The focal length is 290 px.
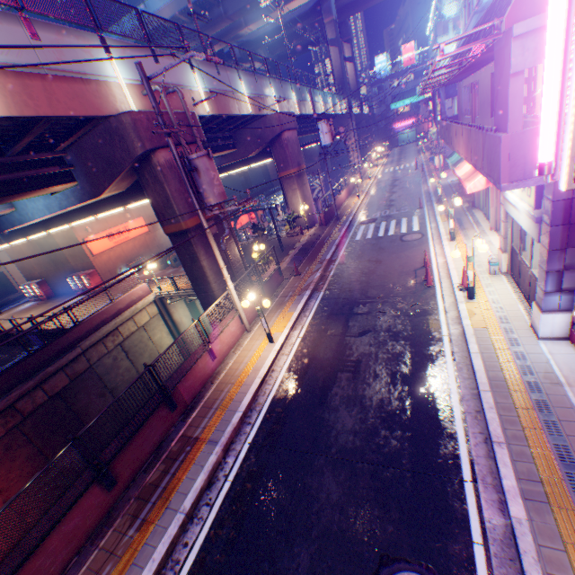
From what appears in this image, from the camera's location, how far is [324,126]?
21.1m

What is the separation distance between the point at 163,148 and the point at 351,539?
1326 centimetres

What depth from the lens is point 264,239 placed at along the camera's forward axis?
1000 inches

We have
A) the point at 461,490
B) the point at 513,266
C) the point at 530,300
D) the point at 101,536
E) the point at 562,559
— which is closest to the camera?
the point at 562,559

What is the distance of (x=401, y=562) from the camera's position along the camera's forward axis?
16.1 feet

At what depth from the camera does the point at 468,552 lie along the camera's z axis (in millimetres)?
4777

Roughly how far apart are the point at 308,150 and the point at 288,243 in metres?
47.0

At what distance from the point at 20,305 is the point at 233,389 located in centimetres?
3499

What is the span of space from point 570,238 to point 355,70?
65.2 metres

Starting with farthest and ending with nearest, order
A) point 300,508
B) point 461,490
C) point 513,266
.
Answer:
point 513,266 → point 300,508 → point 461,490

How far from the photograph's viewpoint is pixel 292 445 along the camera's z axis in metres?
7.44

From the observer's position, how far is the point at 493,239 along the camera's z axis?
13852mm

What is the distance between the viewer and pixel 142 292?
20438mm

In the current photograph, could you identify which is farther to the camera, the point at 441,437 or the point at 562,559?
the point at 441,437

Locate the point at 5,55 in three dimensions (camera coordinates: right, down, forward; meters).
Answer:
(-7.54, -6.22, 7.70)

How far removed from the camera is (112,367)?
17.9m

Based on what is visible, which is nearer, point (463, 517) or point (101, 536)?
point (463, 517)

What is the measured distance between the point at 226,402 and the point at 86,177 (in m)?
10.9

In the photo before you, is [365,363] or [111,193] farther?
[111,193]

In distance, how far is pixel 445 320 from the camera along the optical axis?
10023mm

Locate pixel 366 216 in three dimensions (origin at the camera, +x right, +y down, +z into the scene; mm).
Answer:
(6776, -6157, 24781)

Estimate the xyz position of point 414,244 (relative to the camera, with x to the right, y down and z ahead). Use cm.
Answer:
(728, -244, 1647)

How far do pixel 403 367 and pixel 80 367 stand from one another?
56.2ft
